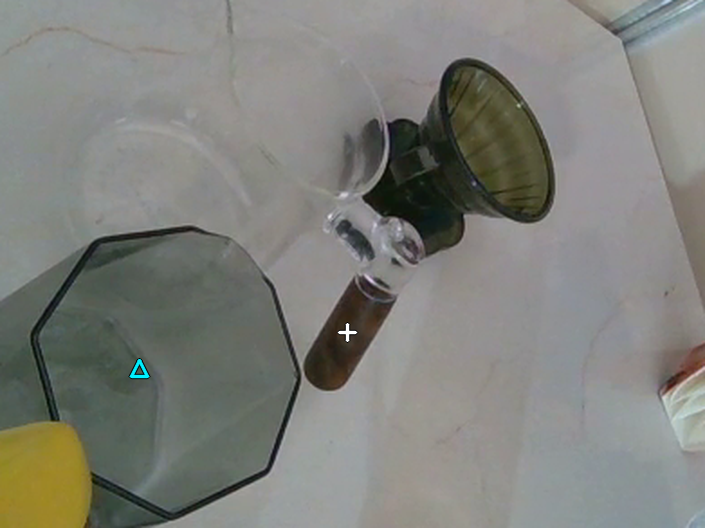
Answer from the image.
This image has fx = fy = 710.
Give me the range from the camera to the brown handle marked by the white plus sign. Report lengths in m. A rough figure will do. 0.29 m
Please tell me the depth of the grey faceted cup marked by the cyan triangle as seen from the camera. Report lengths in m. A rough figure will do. 0.29 m
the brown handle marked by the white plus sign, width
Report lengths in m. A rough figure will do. 0.02 m
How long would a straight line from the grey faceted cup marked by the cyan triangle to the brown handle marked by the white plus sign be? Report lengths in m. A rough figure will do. 0.09 m
